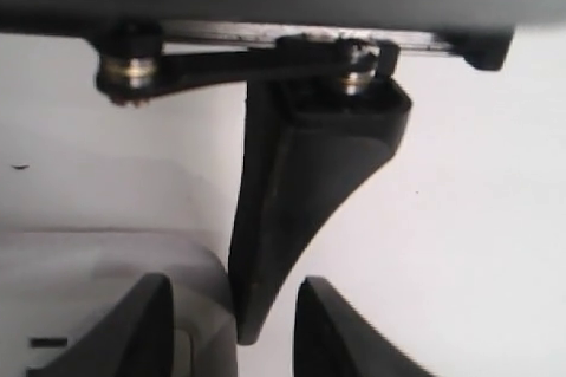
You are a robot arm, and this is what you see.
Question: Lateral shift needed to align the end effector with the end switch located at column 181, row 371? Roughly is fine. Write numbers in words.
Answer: One centimetre to the left

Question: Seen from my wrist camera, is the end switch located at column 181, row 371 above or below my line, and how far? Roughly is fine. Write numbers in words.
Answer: One centimetre down

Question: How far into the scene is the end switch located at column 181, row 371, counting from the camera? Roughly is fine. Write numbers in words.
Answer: Thirteen centimetres

